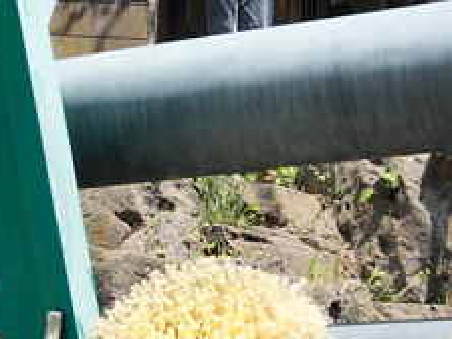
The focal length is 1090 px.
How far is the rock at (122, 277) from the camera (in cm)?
464.5
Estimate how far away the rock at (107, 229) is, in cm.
511.7
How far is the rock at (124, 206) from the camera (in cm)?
520.3
